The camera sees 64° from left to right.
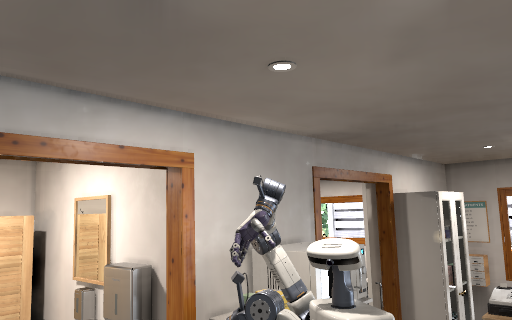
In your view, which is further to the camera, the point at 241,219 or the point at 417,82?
the point at 241,219

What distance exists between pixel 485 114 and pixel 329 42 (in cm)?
141.4

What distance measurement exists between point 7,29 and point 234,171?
1.273 metres

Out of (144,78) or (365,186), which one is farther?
(365,186)

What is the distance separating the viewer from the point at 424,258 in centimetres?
334.1

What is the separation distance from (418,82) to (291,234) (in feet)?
3.953

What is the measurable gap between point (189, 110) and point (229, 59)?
0.663m

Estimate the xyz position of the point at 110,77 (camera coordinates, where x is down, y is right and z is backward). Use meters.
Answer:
(-0.281, -0.496, -1.408)

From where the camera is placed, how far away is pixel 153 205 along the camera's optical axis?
7.449ft

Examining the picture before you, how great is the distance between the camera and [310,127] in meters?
2.371

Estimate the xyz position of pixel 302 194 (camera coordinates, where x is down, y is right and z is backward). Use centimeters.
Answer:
(21.4, 28.8, -256.0)

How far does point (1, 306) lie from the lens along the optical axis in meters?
2.765

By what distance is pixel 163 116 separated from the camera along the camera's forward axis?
182.9cm

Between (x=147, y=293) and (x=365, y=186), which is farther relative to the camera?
(x=365, y=186)

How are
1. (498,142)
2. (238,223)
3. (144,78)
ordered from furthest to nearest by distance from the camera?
(498,142), (238,223), (144,78)

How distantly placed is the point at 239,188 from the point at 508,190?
345.5 centimetres

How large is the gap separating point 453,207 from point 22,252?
3.409m

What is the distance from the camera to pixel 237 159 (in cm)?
215.6

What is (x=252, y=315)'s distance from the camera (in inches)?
32.82

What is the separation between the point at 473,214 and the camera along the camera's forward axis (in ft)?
14.630

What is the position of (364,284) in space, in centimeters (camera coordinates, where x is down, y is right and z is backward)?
(66.3, 57.8, -220.1)

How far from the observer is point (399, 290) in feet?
11.272

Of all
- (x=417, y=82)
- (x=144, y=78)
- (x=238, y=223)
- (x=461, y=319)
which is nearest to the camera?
(x=144, y=78)
